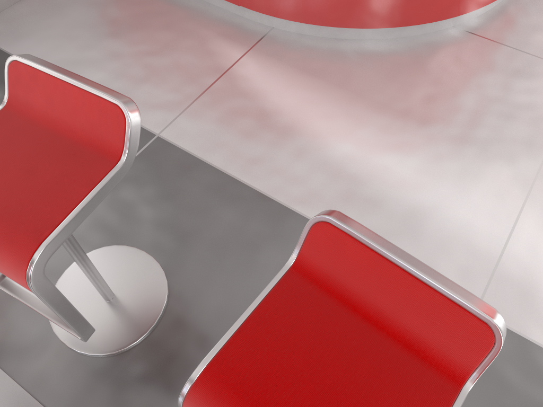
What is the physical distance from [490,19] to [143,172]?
206 cm

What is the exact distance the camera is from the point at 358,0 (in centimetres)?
229

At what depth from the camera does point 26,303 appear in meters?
1.38

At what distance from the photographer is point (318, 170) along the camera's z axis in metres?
2.02

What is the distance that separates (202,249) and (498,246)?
1141 millimetres

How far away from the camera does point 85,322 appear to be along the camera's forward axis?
1.24 m

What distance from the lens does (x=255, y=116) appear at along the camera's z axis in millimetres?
2202

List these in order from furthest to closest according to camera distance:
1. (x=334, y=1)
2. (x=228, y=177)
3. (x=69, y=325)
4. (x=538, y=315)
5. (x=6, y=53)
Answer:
(x=6, y=53)
(x=334, y=1)
(x=228, y=177)
(x=538, y=315)
(x=69, y=325)

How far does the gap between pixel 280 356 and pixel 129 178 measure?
1.36 m

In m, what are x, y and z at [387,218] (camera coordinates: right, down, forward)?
(0.46, 0.06, 1.88)

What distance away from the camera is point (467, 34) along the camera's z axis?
254 cm

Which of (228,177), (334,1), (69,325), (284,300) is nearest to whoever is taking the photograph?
(284,300)

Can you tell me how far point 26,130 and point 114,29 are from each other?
163 centimetres

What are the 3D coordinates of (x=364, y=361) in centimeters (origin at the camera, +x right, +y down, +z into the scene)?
(17, 28, 84)

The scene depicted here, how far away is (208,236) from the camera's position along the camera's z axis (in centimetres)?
184

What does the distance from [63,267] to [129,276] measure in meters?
0.26

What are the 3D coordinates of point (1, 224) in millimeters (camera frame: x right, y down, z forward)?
(-579, 46, 1008)

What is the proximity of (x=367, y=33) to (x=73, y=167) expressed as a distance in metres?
1.88

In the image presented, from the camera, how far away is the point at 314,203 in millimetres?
1928

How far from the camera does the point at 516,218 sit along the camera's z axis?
1.88 m

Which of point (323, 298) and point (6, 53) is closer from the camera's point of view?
point (323, 298)

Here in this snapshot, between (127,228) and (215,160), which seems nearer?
(127,228)

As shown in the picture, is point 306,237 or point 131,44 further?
point 131,44
